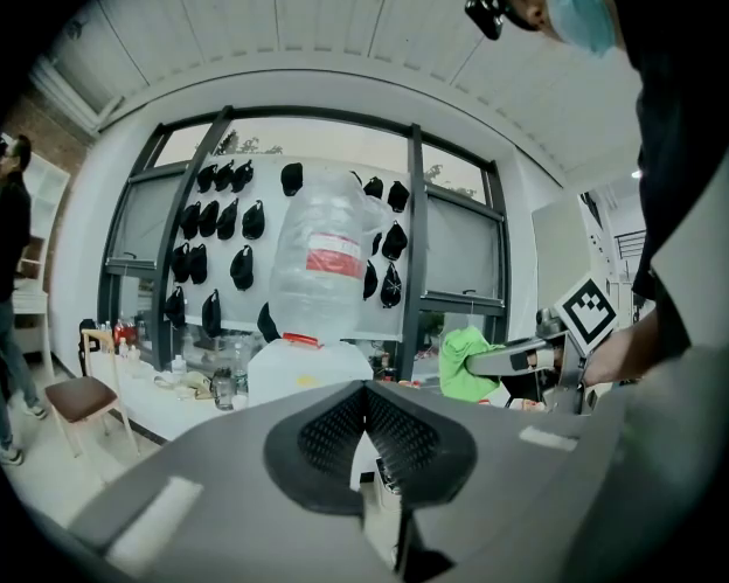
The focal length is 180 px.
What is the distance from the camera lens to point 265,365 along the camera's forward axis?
35.5cm

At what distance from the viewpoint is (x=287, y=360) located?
0.382 meters

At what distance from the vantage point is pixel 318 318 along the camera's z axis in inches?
16.50

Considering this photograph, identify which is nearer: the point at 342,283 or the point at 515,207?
the point at 342,283

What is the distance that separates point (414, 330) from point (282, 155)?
1550mm

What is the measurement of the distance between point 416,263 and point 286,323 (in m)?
0.884

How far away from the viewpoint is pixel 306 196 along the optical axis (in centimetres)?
43.6

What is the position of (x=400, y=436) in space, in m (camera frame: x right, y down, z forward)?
(0.018, 0.072, 0.071)

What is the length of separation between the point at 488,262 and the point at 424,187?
0.801 m

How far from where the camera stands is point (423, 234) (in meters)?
1.115

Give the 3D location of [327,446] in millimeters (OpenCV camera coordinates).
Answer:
(-18, 76, 69)

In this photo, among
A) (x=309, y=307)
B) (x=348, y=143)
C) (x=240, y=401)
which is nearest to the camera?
(x=309, y=307)

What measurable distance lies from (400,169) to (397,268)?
81.7 centimetres

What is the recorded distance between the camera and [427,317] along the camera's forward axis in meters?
1.220

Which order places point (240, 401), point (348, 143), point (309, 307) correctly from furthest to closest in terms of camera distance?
point (348, 143) → point (240, 401) → point (309, 307)

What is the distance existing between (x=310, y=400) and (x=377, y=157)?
159.9 cm

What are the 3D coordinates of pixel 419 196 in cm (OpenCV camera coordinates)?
(39.2, -67.1, 113.6)

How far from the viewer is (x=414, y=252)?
1.091 meters

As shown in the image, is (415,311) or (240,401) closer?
(240,401)

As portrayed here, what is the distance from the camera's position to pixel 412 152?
1180 millimetres

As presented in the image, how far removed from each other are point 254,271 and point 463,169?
2.005 m

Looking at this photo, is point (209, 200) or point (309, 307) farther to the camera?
point (209, 200)

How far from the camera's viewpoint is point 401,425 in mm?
71
